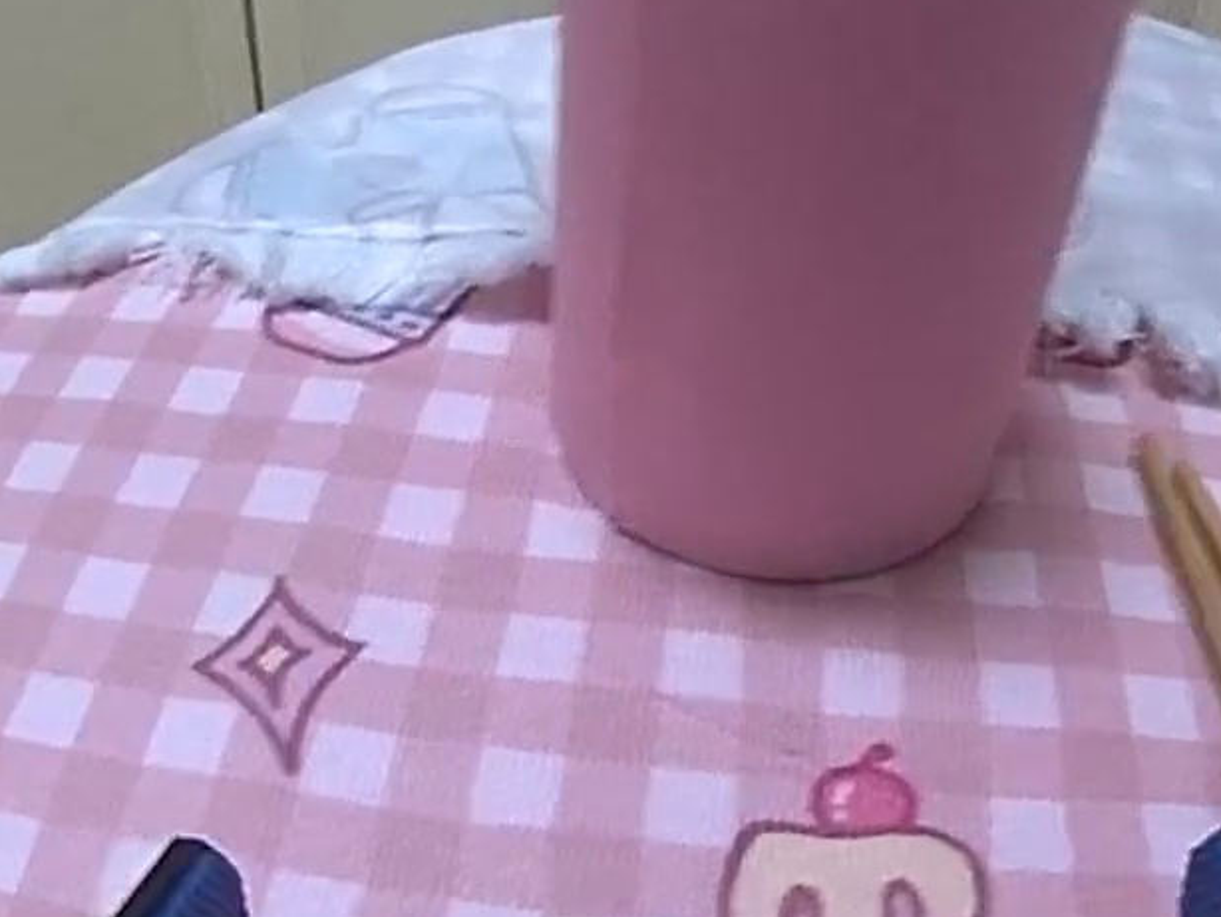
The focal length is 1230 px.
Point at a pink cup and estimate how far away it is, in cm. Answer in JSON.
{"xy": [824, 108], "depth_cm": 13.8}
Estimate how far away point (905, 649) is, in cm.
18.9
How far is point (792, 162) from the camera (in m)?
0.144
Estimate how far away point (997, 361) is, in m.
0.179
